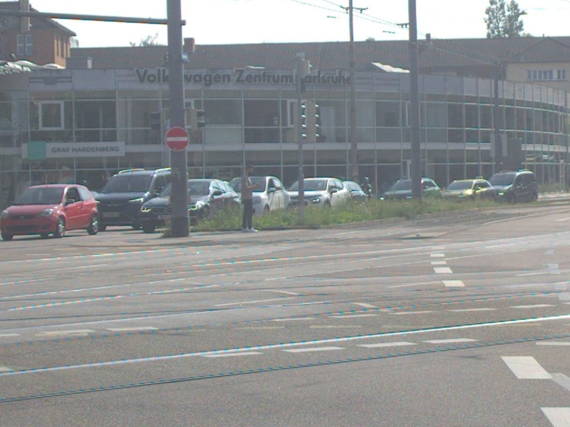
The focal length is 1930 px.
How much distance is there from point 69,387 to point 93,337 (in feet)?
14.6

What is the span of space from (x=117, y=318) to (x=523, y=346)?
5669 mm

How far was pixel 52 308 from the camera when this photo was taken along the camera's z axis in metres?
22.4

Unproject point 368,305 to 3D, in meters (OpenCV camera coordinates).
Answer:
(0.93, 1.02, 21.40)

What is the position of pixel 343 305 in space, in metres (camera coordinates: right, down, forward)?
(0.65, 1.02, 21.46)

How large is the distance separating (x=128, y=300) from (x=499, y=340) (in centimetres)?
757

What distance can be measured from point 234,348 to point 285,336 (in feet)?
4.02

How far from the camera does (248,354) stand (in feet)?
52.0

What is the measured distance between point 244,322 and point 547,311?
3.23 m

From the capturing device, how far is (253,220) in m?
52.3

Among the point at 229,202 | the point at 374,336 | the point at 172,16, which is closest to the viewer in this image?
the point at 374,336

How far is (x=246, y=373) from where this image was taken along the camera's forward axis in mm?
14208

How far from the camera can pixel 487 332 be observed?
17343 millimetres

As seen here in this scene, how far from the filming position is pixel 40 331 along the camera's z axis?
18790 millimetres

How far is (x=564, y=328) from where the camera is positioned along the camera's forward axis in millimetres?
17675

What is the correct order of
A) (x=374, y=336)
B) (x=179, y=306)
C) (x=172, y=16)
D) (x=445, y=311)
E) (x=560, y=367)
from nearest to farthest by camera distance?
(x=560, y=367)
(x=374, y=336)
(x=445, y=311)
(x=179, y=306)
(x=172, y=16)

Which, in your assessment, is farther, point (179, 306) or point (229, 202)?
point (229, 202)

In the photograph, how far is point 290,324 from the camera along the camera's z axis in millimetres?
18700

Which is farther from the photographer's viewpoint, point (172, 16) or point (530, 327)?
point (172, 16)

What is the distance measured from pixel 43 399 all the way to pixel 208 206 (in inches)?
1613

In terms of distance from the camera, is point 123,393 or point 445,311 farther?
point 445,311

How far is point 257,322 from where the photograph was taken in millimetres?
19311

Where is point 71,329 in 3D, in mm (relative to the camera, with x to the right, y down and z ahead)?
(-2059, 1122, 18735)
